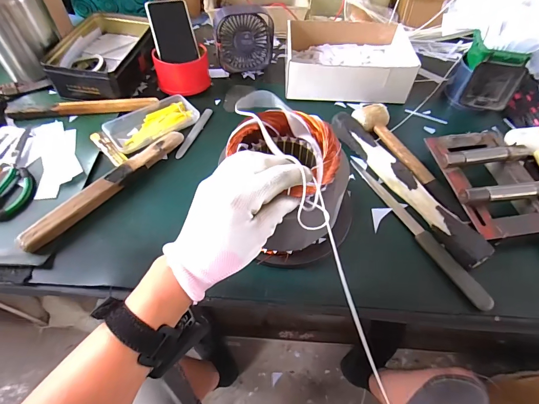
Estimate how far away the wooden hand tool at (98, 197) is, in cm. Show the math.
Opposite edges: (19, 247), (182, 134)
Physical span parallel to the image plane ~ 30.1 cm
Span in the image = sqrt((182 - 19)**2 + (247 - 134)**2) = 198 px
Focal length ~ 330 px
Depth = focal length * physical span / span in the image = 330 * 30.1 / 198 = 50.2 cm
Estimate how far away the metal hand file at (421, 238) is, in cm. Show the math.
Opposite edges: (352, 160), (488, 310)
Physical span parallel to the image plane ~ 29.7 cm
Span in the image = sqrt((488 - 352)**2 + (310 - 160)**2) = 202 px
Depth = focal length * physical span / span in the image = 330 * 29.7 / 202 = 48.5 cm
